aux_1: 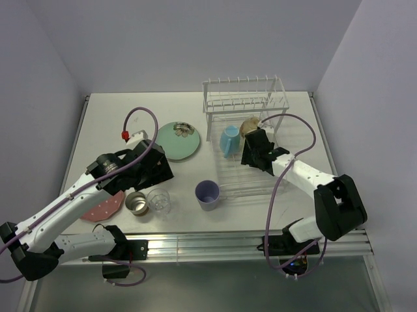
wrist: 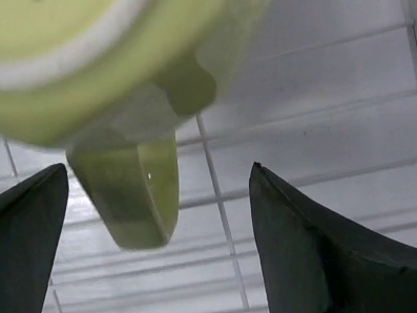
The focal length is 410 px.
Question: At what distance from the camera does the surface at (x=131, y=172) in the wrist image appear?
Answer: The range from the camera to the surface at (x=131, y=172) in the wrist image is 3.7 inches.

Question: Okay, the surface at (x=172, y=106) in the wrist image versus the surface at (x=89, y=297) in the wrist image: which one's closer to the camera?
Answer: Between the surface at (x=172, y=106) in the wrist image and the surface at (x=89, y=297) in the wrist image, the one that comes first in depth is the surface at (x=172, y=106) in the wrist image.

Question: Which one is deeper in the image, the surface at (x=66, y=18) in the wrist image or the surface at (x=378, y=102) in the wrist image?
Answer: Depth comparison of the surface at (x=378, y=102) in the wrist image and the surface at (x=66, y=18) in the wrist image: the farther is the surface at (x=378, y=102) in the wrist image.

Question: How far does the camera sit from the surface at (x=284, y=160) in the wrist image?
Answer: From the lens, the surface at (x=284, y=160) in the wrist image is about 8.5 inches away.

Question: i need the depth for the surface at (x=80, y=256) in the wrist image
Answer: The surface at (x=80, y=256) in the wrist image has a depth from the camera of 9.0 inches.

